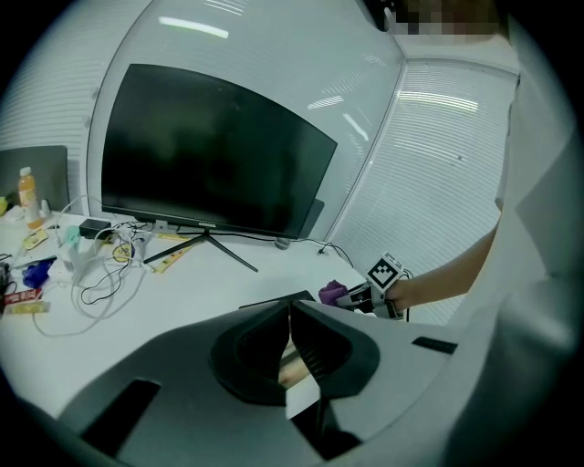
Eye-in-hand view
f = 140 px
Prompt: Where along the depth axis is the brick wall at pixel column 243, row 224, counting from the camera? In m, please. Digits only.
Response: not found

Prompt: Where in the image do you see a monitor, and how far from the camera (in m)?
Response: column 211, row 156, 0.27 meters

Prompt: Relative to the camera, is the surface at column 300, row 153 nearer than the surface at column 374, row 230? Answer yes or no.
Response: yes

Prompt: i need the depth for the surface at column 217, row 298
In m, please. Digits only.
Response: 0.29

